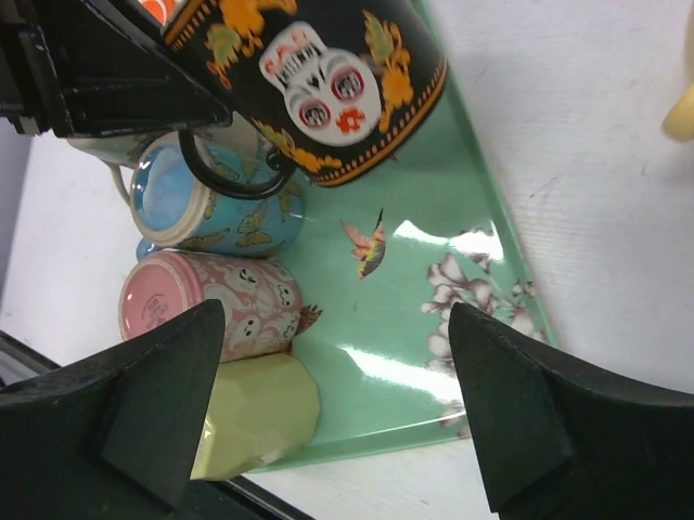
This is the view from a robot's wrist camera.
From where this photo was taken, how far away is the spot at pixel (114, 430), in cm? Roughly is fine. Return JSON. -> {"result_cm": 8}
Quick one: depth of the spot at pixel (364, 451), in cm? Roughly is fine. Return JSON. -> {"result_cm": 32}
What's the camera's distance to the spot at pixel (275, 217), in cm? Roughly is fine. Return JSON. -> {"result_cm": 35}
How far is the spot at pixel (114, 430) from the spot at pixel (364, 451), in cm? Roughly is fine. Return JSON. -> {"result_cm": 28}
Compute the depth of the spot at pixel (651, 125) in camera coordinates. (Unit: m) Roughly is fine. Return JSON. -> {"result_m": 0.26}
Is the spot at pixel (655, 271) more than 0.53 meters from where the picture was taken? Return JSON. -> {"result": false}
